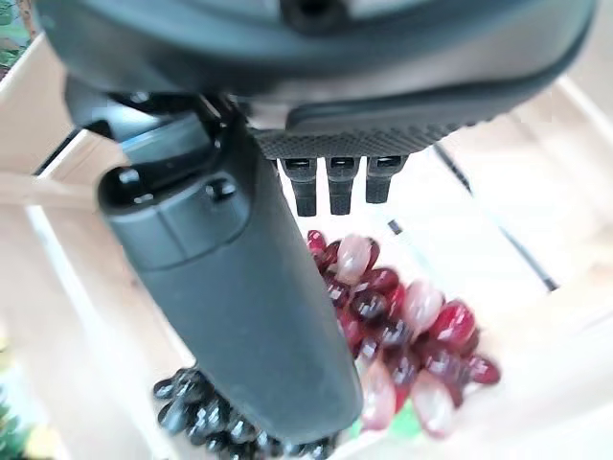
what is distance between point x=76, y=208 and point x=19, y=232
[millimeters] 63 mm
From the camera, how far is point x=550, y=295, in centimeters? 19.4 cm
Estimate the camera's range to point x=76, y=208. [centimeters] 31.2 cm
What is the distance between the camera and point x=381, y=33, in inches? 1.5 in
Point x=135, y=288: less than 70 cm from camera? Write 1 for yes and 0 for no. 1
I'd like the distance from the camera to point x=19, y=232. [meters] 0.256 m
